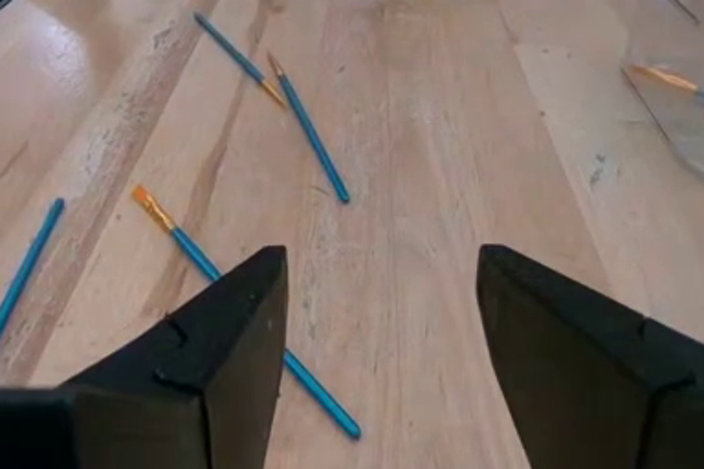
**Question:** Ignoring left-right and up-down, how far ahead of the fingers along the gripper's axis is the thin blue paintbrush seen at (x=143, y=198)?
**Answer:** Approximately 18.5 centimetres.

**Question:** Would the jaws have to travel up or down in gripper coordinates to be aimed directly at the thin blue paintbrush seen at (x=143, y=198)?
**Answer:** Down.

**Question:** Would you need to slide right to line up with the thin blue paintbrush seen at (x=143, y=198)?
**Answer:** no

